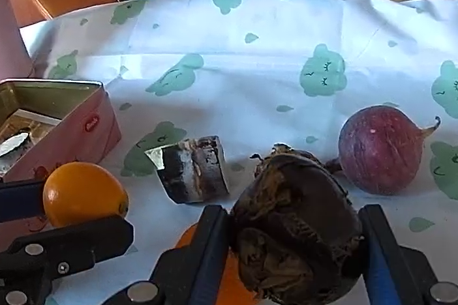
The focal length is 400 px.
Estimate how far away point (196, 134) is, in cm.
30.1
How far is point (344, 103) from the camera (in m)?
0.326
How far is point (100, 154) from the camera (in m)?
0.281
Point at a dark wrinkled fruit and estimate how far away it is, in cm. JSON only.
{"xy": [297, 241], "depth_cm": 9.9}
